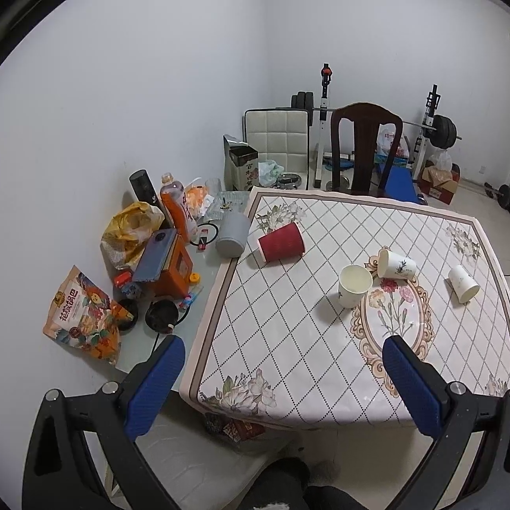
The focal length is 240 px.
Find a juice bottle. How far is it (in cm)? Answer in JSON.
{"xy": [176, 206], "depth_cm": 60.5}
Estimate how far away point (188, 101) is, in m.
0.732
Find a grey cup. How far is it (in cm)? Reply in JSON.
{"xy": [233, 235], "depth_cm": 61.7}
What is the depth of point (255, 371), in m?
0.472
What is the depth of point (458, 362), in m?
0.436
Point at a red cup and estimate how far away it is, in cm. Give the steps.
Position in the image: (281, 247)
Edge pixels: (262, 253), (301, 237)
Span in pixels = √((301 - 262)² + (253 - 237)²) = 42 px
Real span ≈ 10.6 cm
Depth = focal length · real span / span in pixels = 240 · 10.6 / 42 = 60.6 cm
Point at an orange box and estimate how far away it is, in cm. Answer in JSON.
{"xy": [170, 271], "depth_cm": 51.1}
